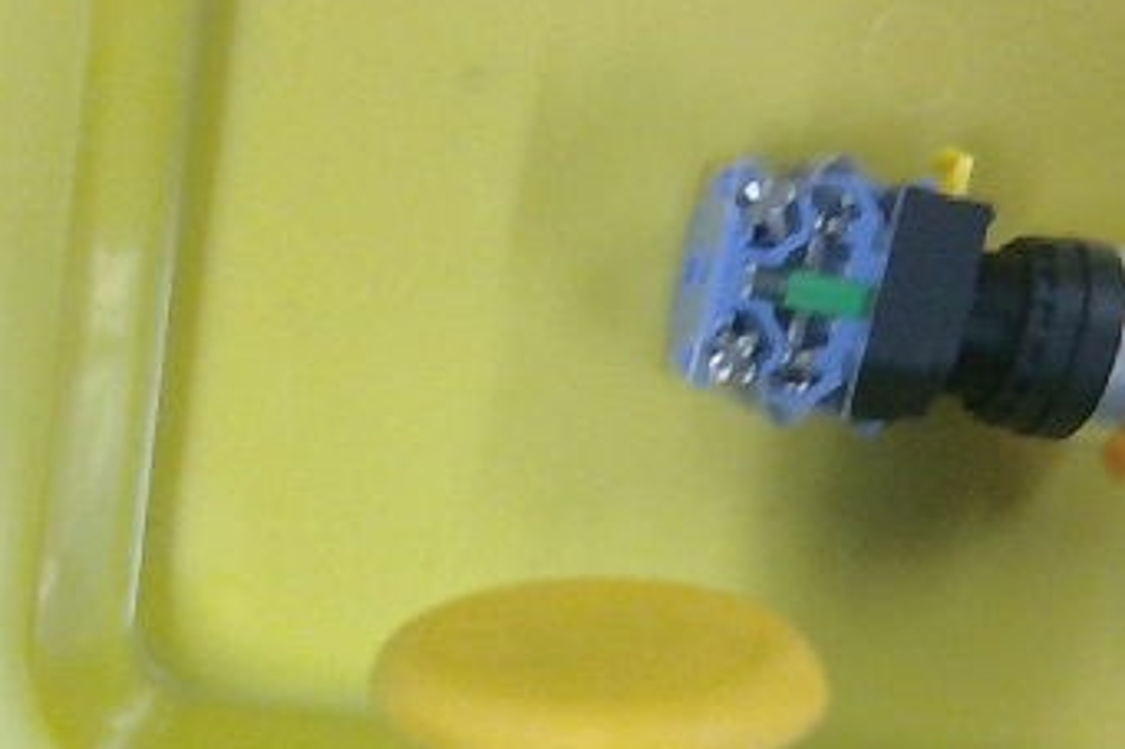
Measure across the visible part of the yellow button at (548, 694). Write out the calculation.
Physical span ≈ 3.8 cm
Edge pixels: (374, 694), (826, 694)
Span in the image = 826 - 374 = 452 px
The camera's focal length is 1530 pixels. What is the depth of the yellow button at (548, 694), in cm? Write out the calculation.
Distance = focal length * physical span / span in the image = 1530 * 3.8 / 452 = 12.9 cm
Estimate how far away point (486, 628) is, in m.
0.14
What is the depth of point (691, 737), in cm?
12.4
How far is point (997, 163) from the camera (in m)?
0.26
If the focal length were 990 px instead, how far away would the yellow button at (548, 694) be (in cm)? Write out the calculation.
Distance = focal length * physical span / span in the image = 990 * 3.8 / 452 = 8.3 cm
